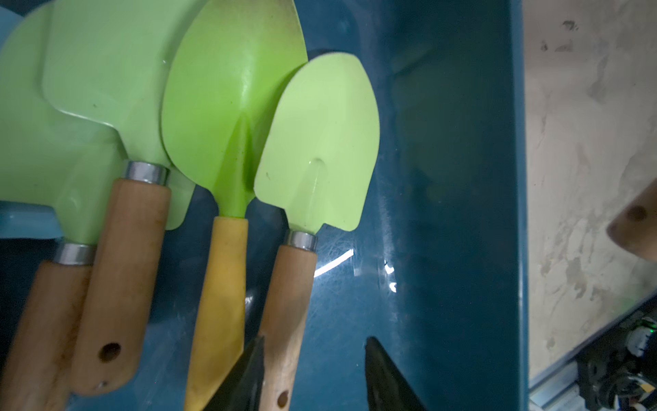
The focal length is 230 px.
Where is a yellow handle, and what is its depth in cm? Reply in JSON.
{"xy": [217, 344], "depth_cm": 10.6}
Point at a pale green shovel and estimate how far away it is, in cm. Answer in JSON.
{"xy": [318, 160], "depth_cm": 12.7}
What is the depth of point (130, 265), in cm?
9.4
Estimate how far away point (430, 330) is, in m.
0.16
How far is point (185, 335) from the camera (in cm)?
13.1
